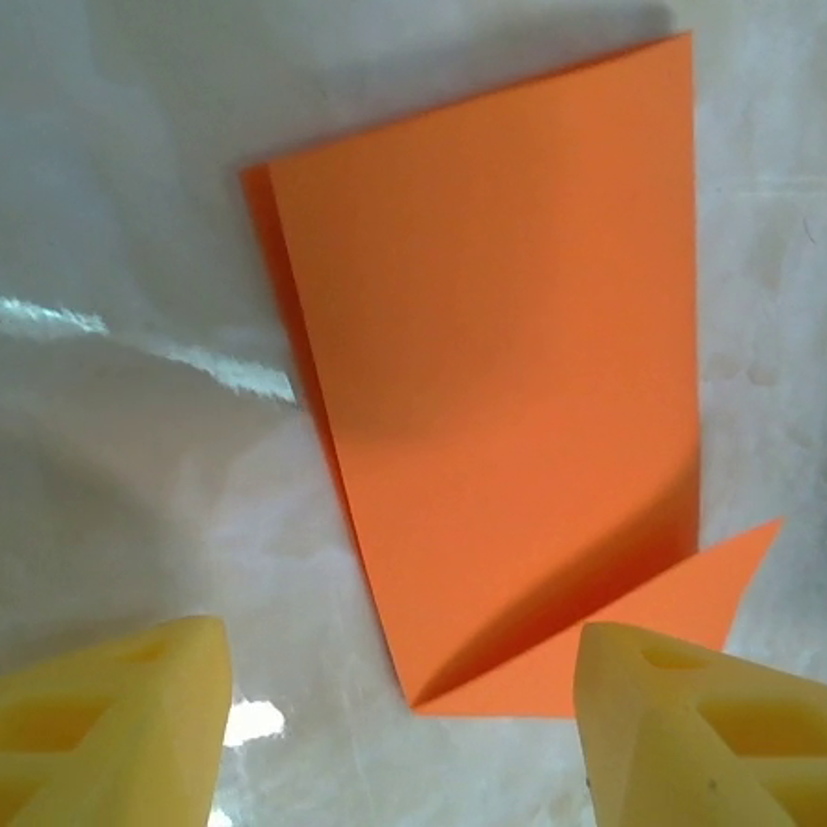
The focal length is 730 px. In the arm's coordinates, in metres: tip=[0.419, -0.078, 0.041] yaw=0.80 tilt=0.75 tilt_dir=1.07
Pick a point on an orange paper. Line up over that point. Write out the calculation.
Orange paper: pixel (481, 256)
Where the gripper would land: (292, 577)
Offset right in the image ≈ 0.037 m
Offset up in the image ≈ 0.047 m
Image right, in the arm's axes = (cos(yaw), sin(yaw)) = (cos(0.80), sin(0.80)) = (0.697, 0.717)
Image up, in the arm's axes = (-sin(yaw), cos(yaw)) = (-0.717, 0.697)
Move = offset right × image right + offset up × image up = 0.037 × (0.697, 0.717) + 0.047 × (-0.717, 0.697) = (-0.008, 0.059) m
New position = tip + move = (0.419, -0.078) + (-0.008, 0.059) = (0.411, -0.019) m
Length of the move = √((-0.008)² + 0.059²) = 0.060 m
Lined up before moving (within 0.02 m)? 0.060 ≥ 0.02, so no
